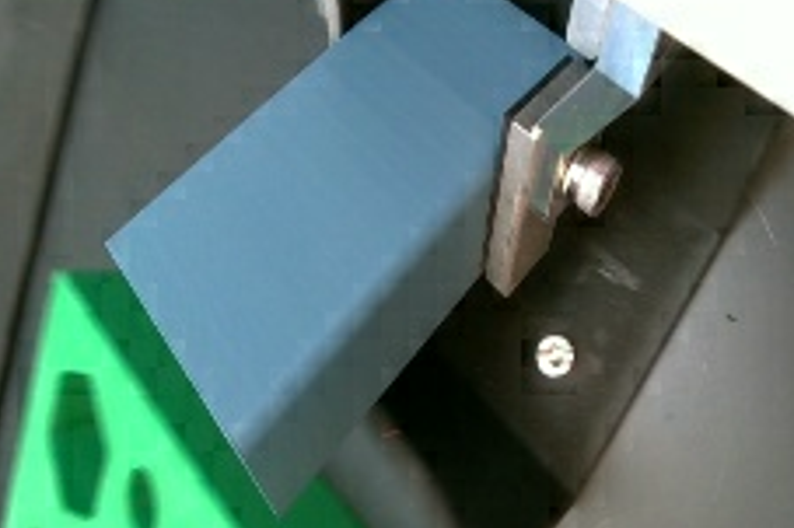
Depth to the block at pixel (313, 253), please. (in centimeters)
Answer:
~11.6 centimeters.
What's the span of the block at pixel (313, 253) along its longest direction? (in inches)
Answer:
~4.2 inches.
